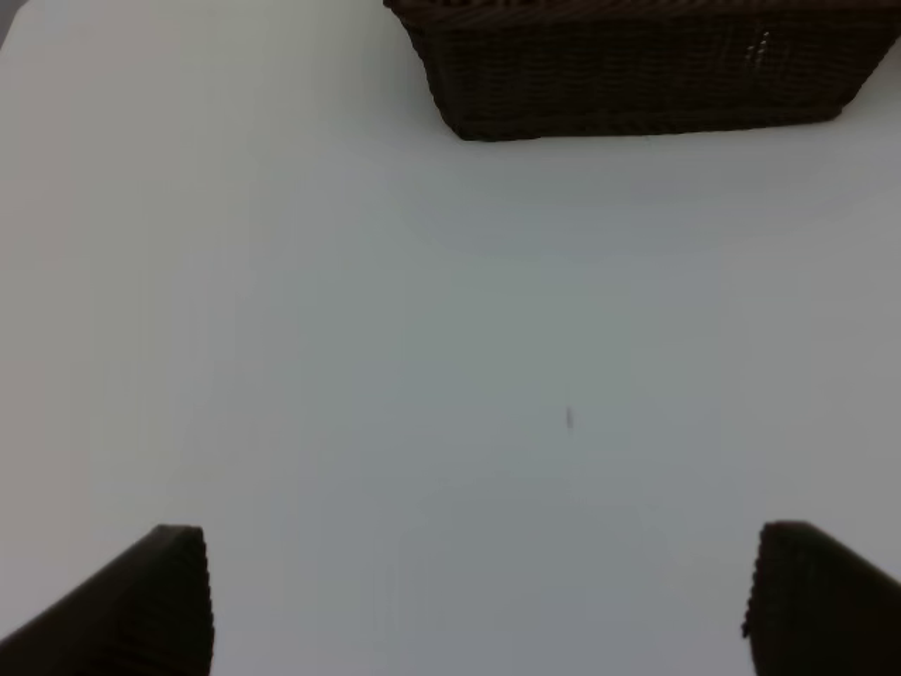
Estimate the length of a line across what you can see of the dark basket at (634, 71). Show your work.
True size ≈ 23.3 cm
Edges: (425, 71), (873, 71)
Size in pixels = 873 − 425 = 448 px
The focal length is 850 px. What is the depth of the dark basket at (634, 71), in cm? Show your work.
Depth = focal length × true size / size in pixels = 850 × 23.3 / 448 = 44.2 cm
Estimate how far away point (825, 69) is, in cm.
44.6
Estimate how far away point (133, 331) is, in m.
0.418
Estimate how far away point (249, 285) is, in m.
0.435
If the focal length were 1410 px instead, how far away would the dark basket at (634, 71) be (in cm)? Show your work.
Depth = focal length × true size / size in pixels = 1410 × 23.3 / 448 = 73.3 cm
